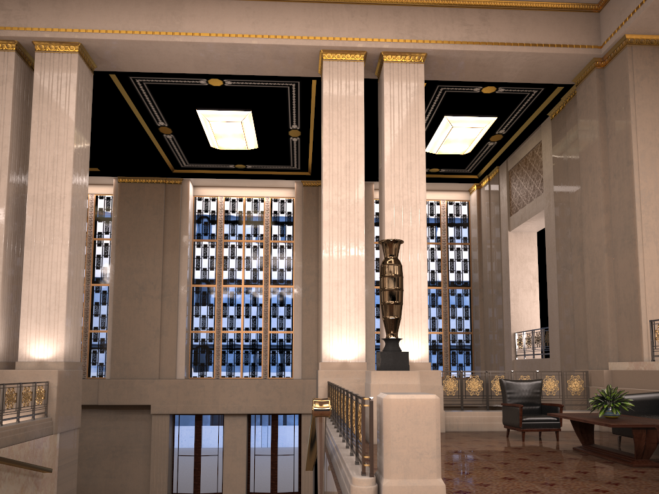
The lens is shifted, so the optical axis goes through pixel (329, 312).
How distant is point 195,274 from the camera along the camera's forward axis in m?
16.5

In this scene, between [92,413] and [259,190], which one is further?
[259,190]

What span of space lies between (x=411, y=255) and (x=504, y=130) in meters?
5.71

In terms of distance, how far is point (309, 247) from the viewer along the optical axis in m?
16.1

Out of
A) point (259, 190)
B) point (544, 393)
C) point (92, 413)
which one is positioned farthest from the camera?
point (259, 190)

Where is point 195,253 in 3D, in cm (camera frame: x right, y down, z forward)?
(-392, -172, 1656)

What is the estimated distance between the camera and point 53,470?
8.46 meters

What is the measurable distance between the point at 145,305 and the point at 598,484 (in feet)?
43.4

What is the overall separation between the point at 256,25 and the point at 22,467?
7.61 meters

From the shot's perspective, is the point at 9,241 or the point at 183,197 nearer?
the point at 9,241

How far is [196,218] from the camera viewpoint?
16.7 meters

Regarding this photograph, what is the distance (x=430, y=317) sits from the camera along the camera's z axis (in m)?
16.7

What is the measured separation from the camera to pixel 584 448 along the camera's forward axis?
6.77 meters

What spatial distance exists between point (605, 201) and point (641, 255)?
1286mm

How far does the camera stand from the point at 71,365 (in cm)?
917

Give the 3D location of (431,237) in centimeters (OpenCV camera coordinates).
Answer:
(305, -223, 1698)

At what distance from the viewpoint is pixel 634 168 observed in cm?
896

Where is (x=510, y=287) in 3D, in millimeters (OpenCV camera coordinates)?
(4552, -627, 14296)

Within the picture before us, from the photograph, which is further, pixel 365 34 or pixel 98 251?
pixel 98 251

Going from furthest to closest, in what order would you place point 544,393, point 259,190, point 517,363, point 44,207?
point 259,190
point 517,363
point 544,393
point 44,207

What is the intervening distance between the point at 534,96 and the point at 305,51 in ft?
16.3

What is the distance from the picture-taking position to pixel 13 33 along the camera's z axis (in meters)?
9.21

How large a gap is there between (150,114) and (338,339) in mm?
7025
